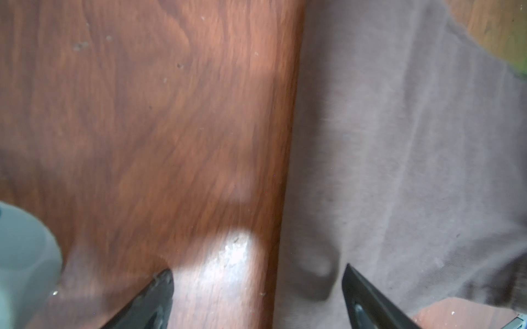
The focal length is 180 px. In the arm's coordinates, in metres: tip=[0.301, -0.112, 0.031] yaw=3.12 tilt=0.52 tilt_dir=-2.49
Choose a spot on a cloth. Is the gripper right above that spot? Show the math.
Cloth: pixel (407, 189)
Spot straight below the gripper: (248, 253)
Offset right in the picture ≈ 0.105 m
Offset up in the picture ≈ 0.031 m
Picture right, in the arm's axes = (cos(yaw), sin(yaw)) = (cos(3.12), sin(3.12)) = (-1.000, 0.022)
Picture up, in the arm's axes = (-sin(yaw), cos(yaw)) = (-0.022, -1.000)
Move = offset right × picture right + offset up × picture up = 0.105 × (-1.000, 0.022) + 0.031 × (-0.022, -1.000) = (-0.106, -0.029) m
New position = tip + move = (0.301, -0.112) + (-0.106, -0.029) = (0.195, -0.141) m
Length of the move = √((-0.106)² + (-0.029)²) = 0.110 m
Lined up (within 0.02 m)? 0.110 ≥ 0.02, so no
